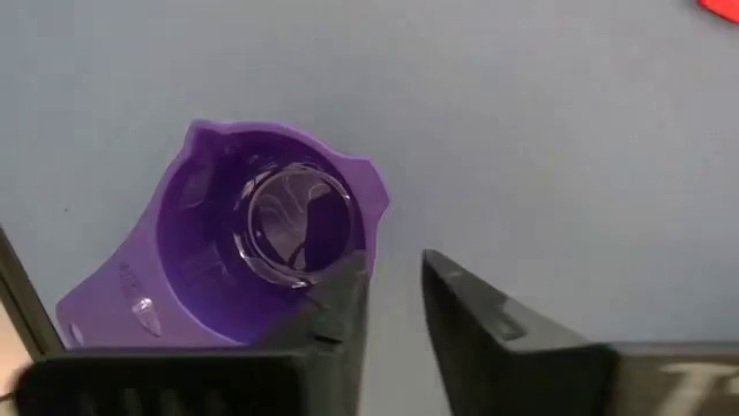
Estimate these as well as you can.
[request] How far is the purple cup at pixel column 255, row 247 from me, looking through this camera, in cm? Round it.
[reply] 15
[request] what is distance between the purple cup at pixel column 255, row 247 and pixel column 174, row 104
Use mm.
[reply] 88
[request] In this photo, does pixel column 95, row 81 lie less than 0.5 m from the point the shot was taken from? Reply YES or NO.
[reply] YES.
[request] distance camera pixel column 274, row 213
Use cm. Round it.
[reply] 15
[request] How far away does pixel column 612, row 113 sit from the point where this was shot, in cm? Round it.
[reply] 15
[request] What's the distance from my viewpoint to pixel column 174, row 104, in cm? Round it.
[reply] 18
